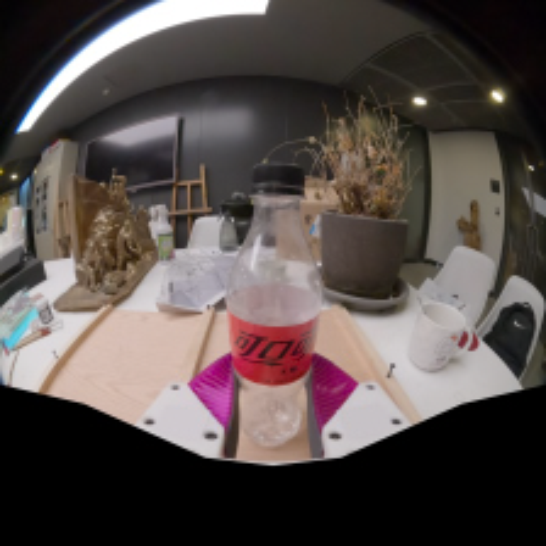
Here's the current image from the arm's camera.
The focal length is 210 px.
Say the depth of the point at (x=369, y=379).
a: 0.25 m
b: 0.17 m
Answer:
a
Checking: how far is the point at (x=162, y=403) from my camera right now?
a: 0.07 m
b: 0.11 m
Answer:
a
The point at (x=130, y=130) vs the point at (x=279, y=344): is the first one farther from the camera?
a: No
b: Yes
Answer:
b
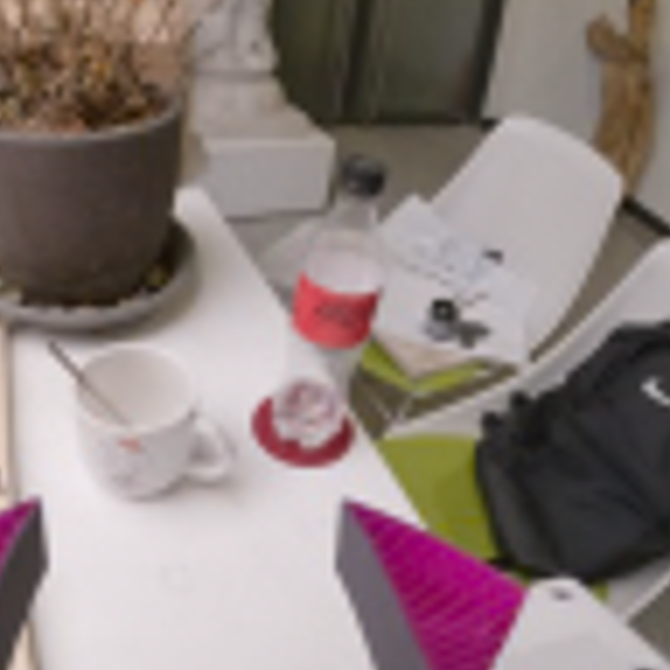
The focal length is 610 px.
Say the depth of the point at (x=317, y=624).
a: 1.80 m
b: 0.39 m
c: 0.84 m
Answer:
b
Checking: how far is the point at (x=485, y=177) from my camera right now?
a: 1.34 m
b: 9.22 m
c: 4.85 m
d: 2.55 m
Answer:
a
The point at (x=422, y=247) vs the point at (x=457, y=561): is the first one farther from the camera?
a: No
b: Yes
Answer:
b
